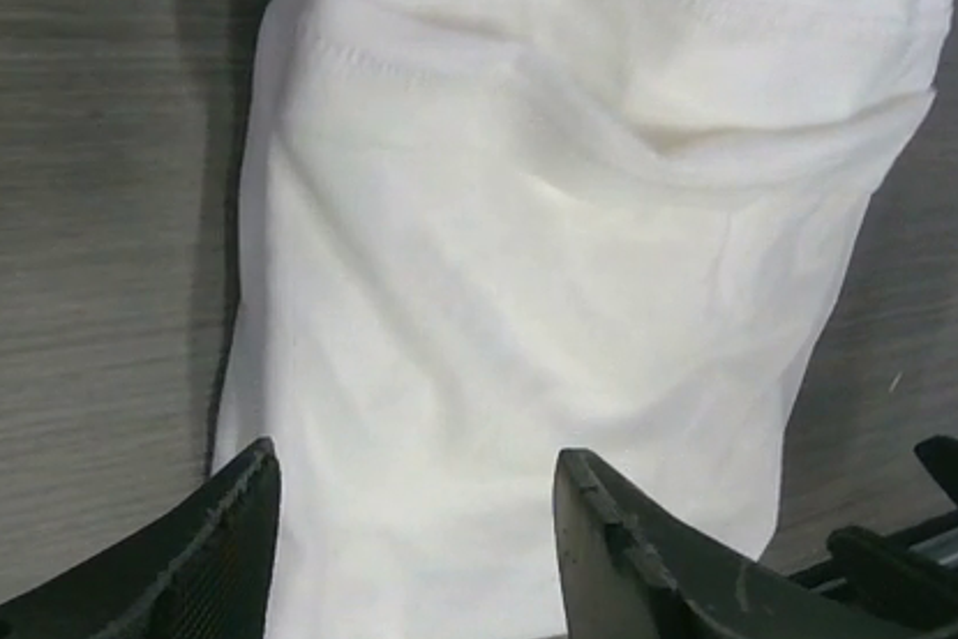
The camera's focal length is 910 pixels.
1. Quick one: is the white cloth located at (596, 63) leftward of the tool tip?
no
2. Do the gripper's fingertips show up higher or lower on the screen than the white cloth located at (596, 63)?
lower
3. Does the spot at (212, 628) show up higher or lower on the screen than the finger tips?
lower
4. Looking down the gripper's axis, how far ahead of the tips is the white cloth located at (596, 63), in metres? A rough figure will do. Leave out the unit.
0.09
